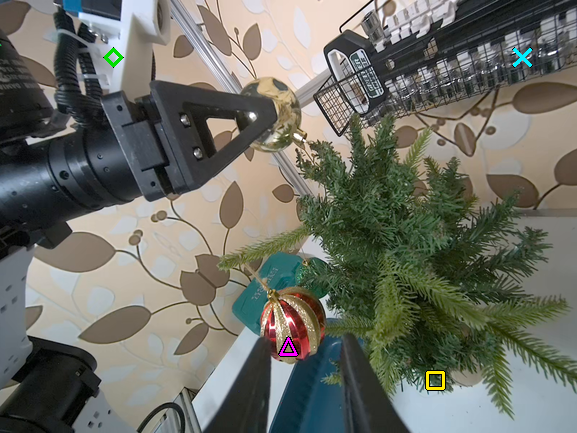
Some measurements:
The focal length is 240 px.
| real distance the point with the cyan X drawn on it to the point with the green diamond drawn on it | 14.9 inches |
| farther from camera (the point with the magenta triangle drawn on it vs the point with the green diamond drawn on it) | the point with the magenta triangle drawn on it |
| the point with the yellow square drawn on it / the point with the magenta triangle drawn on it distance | 5.4 inches |
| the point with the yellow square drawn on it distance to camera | 8.3 inches |
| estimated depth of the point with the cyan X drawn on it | 9.2 inches |
